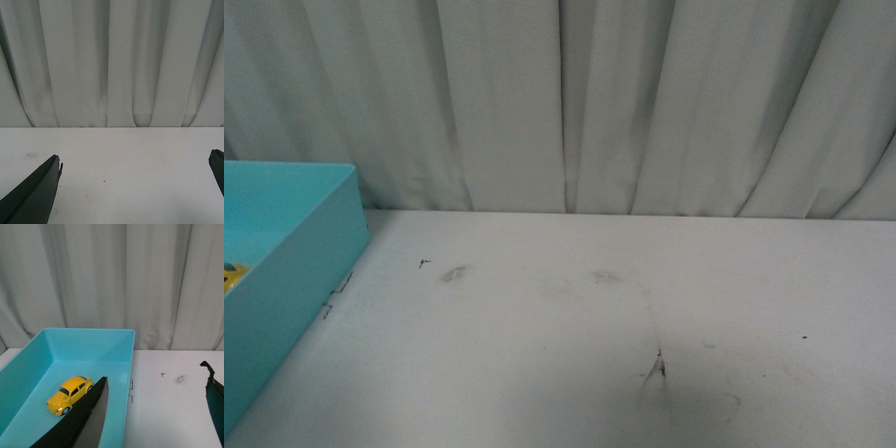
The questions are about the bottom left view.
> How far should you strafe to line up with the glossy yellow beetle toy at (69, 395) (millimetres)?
143 millimetres to the left.
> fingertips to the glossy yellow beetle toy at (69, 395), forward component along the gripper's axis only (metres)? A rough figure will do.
0.19 metres.
